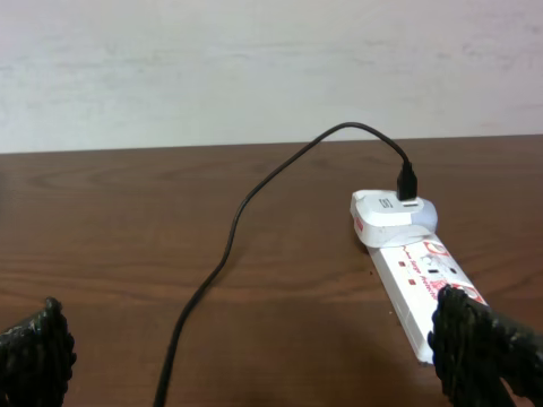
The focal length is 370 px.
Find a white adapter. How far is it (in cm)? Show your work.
Pixel: (395, 225)
Opposite edges: (382, 283), (447, 251)
Size in pixels = sqrt((447 - 382)^2 + (283 - 251)^2) = 72 px
Actual size: about 6.4 cm
Distance from the camera = focal length * actual size / size in pixels = 370 * 6.4 / 72 = 32.9 cm
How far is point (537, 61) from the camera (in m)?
0.54
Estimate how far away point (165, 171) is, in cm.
55.0
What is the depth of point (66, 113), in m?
0.60
